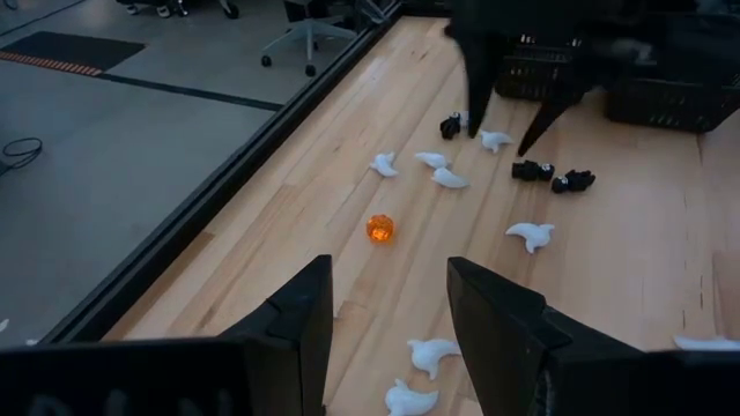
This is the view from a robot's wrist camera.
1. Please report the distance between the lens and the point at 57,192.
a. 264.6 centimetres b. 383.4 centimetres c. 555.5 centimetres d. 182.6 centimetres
d.
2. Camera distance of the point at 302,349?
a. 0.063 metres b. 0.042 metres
a.
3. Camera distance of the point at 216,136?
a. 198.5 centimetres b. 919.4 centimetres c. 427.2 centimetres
a.
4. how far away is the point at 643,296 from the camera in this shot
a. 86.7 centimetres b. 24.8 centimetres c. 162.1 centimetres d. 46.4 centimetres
b.
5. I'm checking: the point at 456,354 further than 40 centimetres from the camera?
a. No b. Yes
a.
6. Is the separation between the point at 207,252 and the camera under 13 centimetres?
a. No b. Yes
a.
